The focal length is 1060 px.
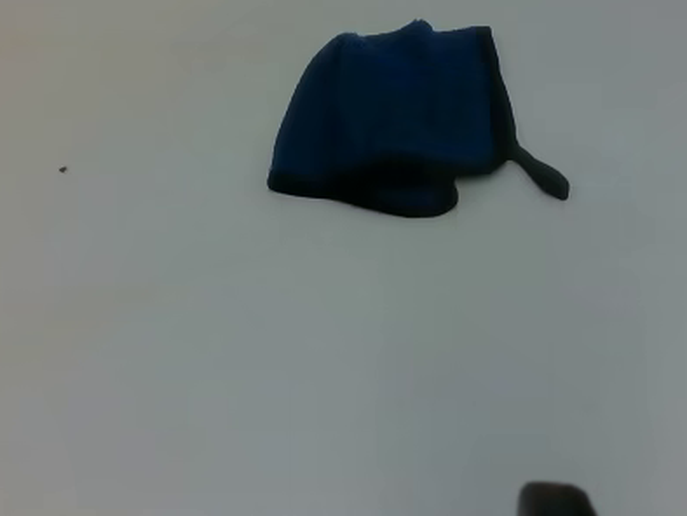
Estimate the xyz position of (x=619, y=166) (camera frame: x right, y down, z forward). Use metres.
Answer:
(0.154, -0.051, 0.590)

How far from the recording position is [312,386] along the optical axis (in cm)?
52.1

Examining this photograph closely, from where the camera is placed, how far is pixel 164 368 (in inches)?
20.77

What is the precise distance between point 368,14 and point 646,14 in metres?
0.17

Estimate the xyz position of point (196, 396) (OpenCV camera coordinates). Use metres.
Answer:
(-0.072, 0.068, 0.519)

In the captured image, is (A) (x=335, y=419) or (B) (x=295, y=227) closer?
(A) (x=335, y=419)

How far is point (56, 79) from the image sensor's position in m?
0.63

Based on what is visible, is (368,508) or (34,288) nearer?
(368,508)

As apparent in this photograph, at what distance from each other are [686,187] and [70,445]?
1.148 feet

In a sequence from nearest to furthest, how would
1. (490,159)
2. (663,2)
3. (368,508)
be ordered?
(368,508) → (490,159) → (663,2)

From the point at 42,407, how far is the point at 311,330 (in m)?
0.14

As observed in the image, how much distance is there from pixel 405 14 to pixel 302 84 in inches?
3.56

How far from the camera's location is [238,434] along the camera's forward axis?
0.51 meters

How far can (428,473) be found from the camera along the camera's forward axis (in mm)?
495

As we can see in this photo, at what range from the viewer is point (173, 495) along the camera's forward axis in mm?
492

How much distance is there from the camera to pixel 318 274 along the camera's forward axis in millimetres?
555

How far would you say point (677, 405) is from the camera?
511 mm

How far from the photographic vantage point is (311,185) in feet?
1.91

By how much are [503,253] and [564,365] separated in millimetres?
71

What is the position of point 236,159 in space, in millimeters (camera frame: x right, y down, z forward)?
(-60, -55, 597)

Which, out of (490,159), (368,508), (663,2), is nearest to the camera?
(368,508)

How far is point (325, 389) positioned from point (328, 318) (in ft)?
0.13
